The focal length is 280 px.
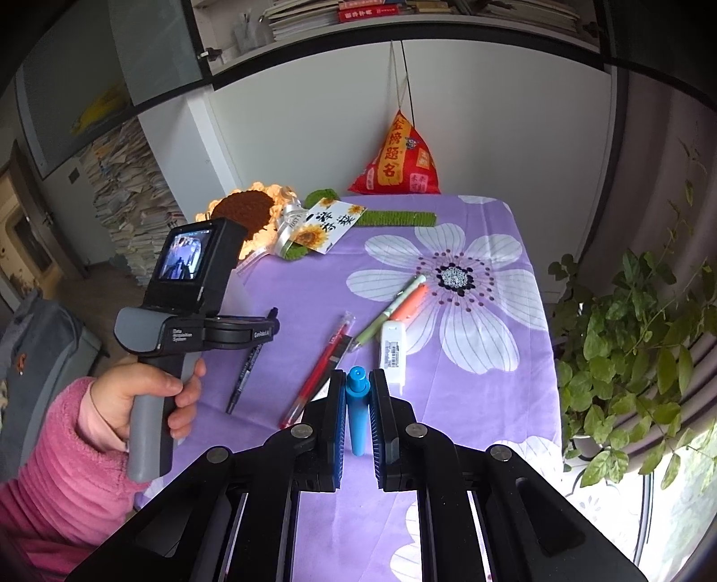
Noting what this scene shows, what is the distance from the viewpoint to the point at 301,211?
38.9cm

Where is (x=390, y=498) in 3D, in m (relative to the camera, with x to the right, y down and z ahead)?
(0.027, 0.156, 0.182)

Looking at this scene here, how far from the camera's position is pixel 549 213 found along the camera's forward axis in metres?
0.603

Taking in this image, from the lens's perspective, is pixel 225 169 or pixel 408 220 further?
pixel 225 169

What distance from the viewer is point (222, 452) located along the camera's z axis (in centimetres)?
6.6

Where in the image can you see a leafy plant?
(628, 358)

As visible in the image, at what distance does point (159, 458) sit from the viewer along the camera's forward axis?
0.144 meters

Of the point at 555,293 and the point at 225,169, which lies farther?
the point at 555,293

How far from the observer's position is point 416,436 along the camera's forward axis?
77 millimetres

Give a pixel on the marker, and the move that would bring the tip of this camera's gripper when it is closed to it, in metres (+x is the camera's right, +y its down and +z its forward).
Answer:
(244, 371), offset (-0.125, 0.037, 0.154)

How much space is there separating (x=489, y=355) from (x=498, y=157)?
54.6cm

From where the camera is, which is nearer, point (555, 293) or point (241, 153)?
point (241, 153)

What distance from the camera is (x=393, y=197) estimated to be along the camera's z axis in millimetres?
471

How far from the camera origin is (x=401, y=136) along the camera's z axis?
0.482m

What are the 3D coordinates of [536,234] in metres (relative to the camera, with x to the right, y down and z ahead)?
(0.529, -0.210, 0.665)

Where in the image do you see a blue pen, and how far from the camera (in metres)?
(357,403), 0.114 metres

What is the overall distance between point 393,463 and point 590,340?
0.425m

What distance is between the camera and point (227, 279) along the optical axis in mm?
192

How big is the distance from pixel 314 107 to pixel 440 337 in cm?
60.5
